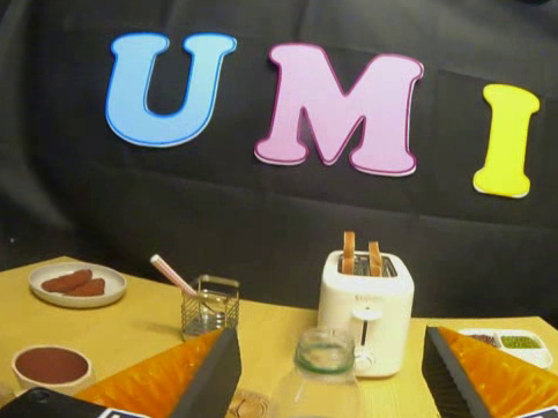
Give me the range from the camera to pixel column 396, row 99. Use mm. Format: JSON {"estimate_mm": 759}
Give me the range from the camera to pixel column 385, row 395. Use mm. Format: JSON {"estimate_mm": 401}
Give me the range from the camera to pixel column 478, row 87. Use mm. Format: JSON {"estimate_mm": 733}
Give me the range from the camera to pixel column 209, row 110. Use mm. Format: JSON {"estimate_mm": 812}
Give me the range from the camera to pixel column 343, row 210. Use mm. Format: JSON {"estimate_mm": 789}
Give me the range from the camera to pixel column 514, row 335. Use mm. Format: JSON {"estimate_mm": 520}
